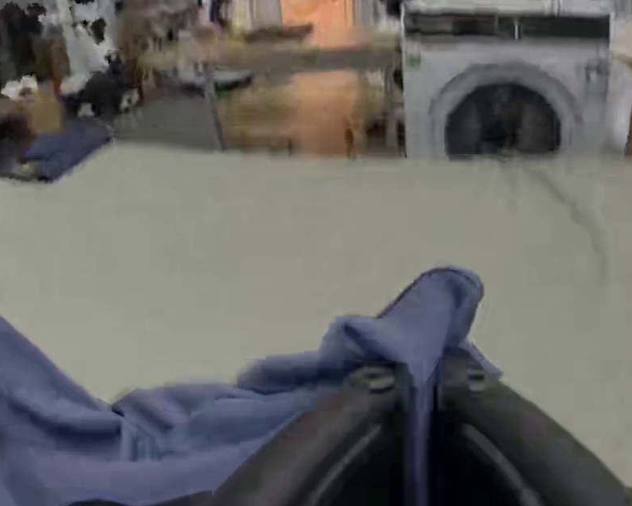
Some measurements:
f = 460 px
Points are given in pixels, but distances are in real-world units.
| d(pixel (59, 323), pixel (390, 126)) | 1309 mm. |
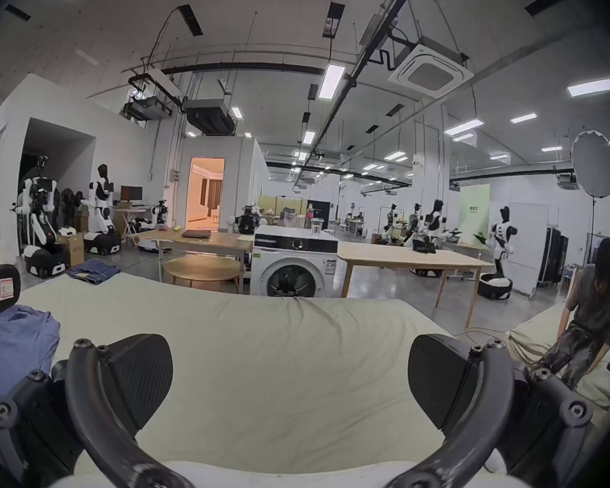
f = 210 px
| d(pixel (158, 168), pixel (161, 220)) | 2726 mm. |
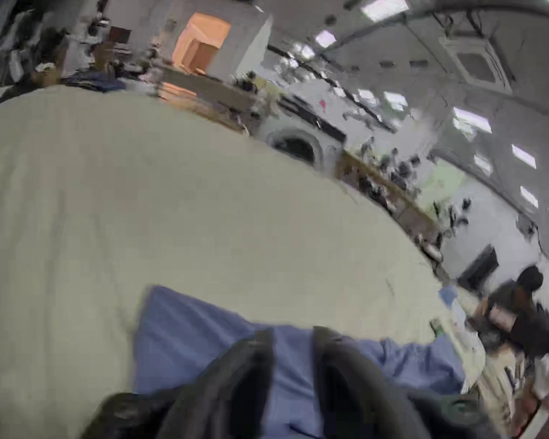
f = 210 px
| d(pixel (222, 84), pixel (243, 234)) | 1282 mm. |
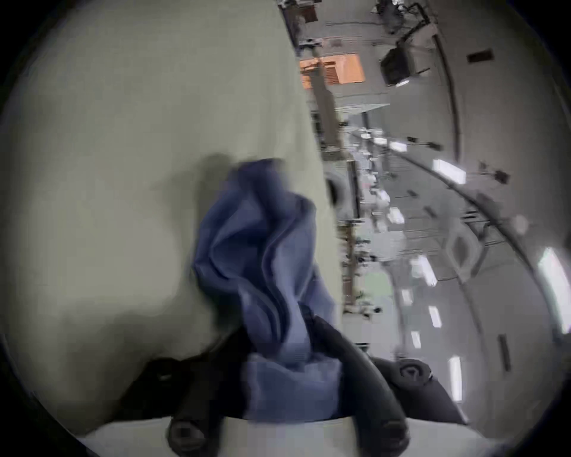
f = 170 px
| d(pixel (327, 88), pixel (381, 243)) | 6598 mm. |
